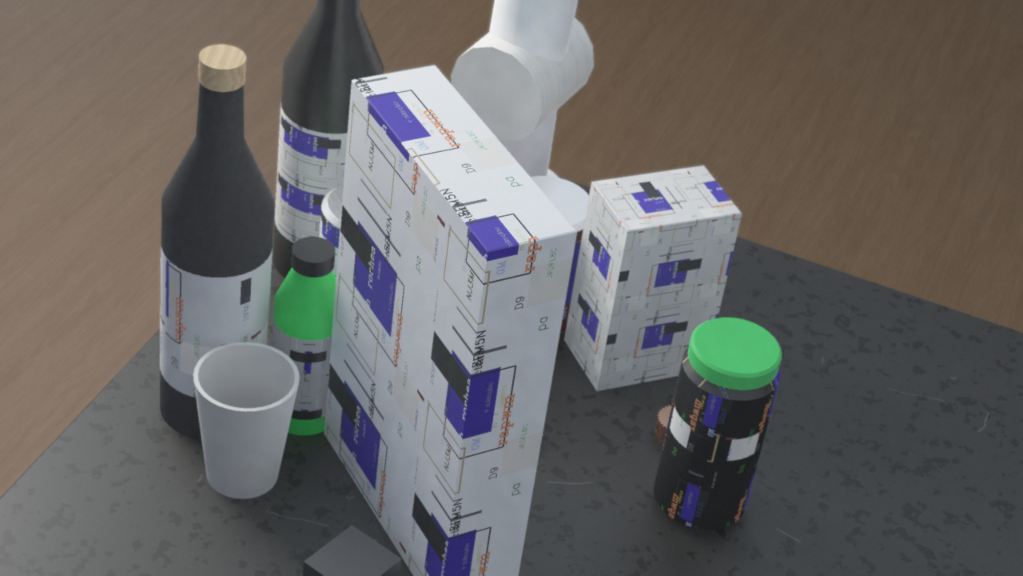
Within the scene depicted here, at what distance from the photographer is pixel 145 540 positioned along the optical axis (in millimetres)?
1333

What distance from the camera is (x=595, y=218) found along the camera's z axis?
1.46 metres

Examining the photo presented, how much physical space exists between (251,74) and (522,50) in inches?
58.73

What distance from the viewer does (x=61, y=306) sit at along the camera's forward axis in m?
2.48

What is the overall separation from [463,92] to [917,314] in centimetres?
42.3

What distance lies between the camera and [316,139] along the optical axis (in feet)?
4.85

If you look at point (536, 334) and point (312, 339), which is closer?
point (536, 334)

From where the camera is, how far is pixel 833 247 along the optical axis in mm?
2780

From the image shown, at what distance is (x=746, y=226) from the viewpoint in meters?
2.80

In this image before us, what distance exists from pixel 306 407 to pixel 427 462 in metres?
0.17

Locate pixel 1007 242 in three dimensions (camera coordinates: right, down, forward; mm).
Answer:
(718, -65, 2840)

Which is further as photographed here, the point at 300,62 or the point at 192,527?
the point at 300,62

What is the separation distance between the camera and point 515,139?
1.56 metres

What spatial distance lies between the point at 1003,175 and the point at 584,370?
162.8 cm

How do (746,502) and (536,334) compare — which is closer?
(536,334)

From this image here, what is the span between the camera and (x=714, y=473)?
53.65 inches

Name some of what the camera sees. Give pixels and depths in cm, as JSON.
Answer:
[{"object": "box", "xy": [443, 326], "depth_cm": 120.1}, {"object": "jar", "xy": [718, 422], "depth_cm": 133.5}]

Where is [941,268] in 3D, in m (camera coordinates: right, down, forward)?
(0.608, -0.028, 2.771)
